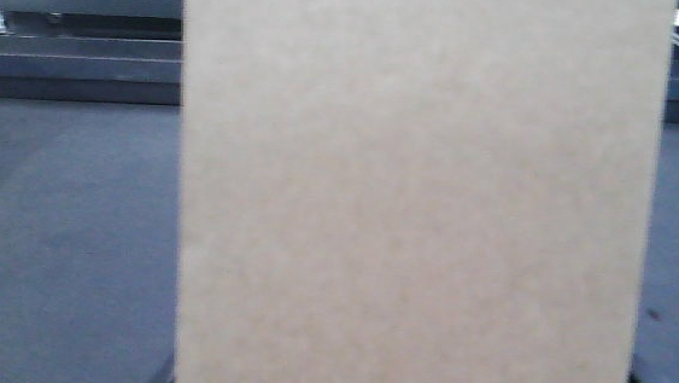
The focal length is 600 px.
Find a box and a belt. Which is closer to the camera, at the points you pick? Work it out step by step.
Box: at (421, 230), depth ≈ 7.9 cm
Belt: at (83, 242), depth ≈ 63.1 cm
Compare the depths: 7.9 < 63.1
Answer: box
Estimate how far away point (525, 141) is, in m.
0.077
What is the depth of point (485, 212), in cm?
7.8
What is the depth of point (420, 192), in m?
0.079
